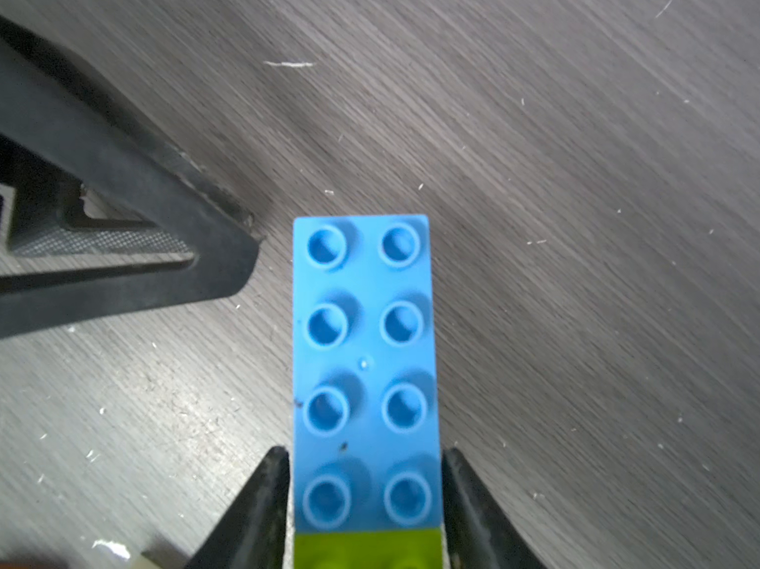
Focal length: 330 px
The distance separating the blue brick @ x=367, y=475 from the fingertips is 24 mm.
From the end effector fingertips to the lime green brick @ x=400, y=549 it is 24 mm.
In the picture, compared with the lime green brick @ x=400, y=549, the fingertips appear higher.
